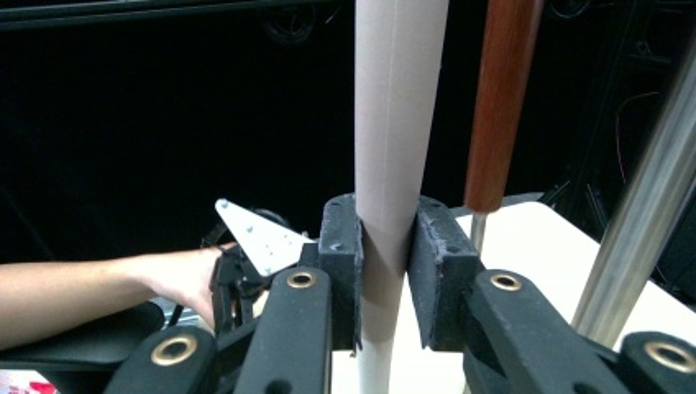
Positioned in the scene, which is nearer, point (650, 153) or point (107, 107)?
point (650, 153)

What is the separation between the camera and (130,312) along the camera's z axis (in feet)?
1.437

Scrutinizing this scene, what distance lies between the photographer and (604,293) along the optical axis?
0.143 metres

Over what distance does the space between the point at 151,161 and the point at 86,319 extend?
2.333ft

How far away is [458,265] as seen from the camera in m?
0.076

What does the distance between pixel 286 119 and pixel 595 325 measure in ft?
3.186

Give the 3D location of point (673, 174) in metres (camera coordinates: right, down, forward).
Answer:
(0.102, -0.007, 0.111)

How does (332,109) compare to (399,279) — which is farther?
(332,109)

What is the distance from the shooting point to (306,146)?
1098 mm

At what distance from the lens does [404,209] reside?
0.292 feet

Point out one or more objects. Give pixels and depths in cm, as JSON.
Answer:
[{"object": "handle", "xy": [394, 164], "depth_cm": 8.3}, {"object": "steel pole", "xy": [649, 222], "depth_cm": 12.1}]

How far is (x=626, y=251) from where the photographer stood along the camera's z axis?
5.11 inches

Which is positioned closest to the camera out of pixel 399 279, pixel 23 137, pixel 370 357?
pixel 399 279

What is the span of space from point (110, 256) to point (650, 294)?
4.474 ft

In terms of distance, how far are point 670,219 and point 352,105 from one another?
99.0cm

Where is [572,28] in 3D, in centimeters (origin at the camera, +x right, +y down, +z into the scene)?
(70.8, -53.1, 111.7)

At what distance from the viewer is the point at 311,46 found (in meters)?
0.946

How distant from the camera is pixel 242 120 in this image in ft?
3.318
